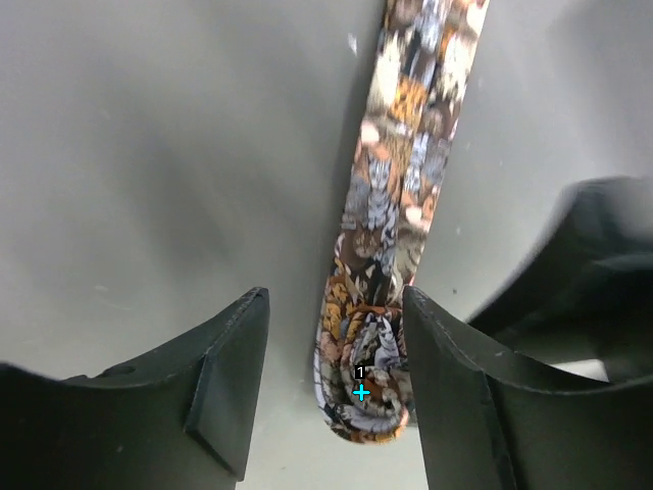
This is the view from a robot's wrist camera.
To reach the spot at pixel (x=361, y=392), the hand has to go right.
